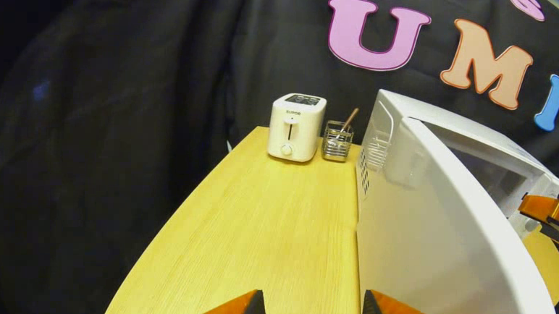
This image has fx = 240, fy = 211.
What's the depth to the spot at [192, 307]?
I'd say 22.7 cm.
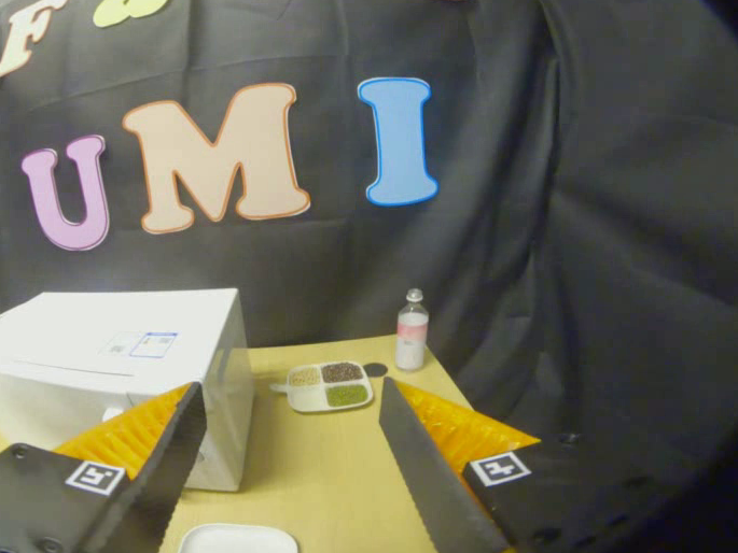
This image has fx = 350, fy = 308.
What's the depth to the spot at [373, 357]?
I'd say 71.6 cm.
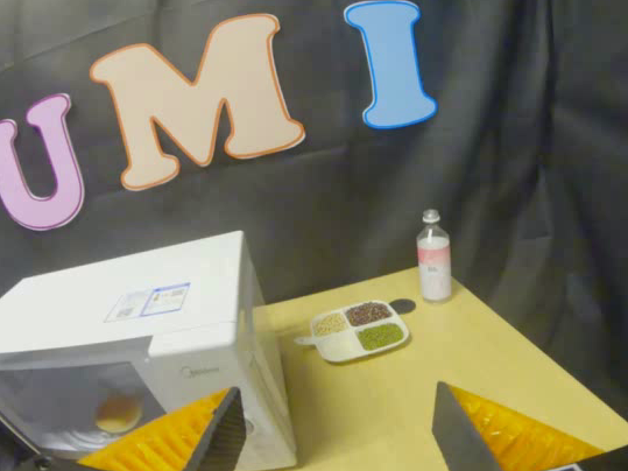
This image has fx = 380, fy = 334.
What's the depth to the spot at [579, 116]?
I'd say 62.8 cm.
